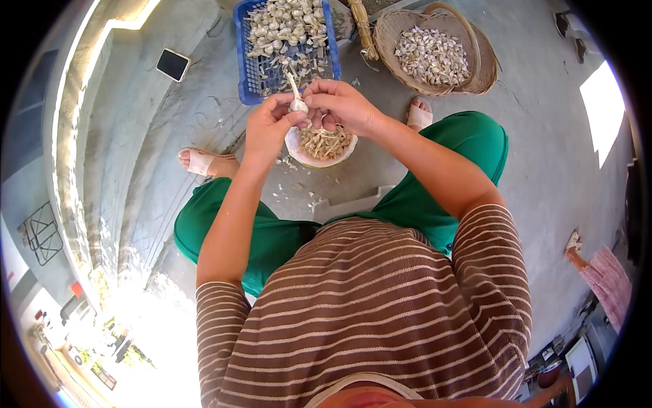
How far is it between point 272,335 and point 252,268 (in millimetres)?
223

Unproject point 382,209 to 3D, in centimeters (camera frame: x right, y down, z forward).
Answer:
(14.3, -0.8, 48.3)

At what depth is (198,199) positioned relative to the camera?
396 mm

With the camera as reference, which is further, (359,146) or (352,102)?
(359,146)

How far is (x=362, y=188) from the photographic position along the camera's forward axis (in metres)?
0.859

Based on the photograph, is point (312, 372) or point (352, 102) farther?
point (352, 102)

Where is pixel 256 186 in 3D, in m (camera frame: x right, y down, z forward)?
(-0.098, -0.040, 0.305)

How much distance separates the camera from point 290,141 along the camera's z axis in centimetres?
59.2

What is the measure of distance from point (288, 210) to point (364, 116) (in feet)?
2.238

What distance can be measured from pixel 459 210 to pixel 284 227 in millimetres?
375

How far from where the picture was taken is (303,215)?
913 millimetres

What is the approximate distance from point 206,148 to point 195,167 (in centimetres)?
10.1

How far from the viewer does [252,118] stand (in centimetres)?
26.6

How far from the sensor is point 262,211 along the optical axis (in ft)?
2.007

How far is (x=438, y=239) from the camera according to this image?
386mm

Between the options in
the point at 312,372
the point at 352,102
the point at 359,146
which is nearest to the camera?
the point at 312,372

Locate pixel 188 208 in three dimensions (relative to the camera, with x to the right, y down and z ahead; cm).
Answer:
(-27.9, -0.9, 37.7)

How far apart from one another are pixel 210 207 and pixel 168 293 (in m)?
1.996

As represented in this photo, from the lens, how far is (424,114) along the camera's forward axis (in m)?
0.636

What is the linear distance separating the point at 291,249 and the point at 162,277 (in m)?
1.788

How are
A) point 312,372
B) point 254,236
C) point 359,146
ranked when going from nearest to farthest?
point 312,372
point 254,236
point 359,146

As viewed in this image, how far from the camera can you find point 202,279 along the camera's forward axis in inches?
12.17
